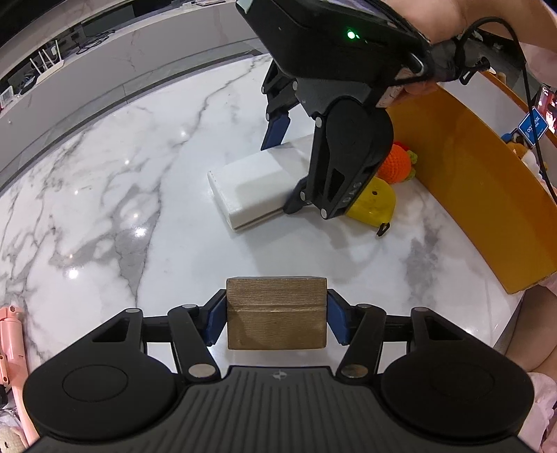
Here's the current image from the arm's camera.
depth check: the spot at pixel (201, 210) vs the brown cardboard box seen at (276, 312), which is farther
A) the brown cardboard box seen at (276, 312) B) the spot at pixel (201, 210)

B)

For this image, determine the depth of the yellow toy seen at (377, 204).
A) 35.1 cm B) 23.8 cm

B)

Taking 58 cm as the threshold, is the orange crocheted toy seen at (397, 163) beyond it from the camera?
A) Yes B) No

B)

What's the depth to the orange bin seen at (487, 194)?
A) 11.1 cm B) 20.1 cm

B)

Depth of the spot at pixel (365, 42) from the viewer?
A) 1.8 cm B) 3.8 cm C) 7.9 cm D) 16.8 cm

C)

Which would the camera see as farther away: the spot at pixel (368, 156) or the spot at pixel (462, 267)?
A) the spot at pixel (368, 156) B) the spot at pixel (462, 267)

B)

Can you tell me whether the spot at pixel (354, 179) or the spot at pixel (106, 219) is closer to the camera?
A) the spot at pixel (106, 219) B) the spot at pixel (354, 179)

B)

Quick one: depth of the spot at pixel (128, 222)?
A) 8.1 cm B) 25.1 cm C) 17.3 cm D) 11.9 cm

B)

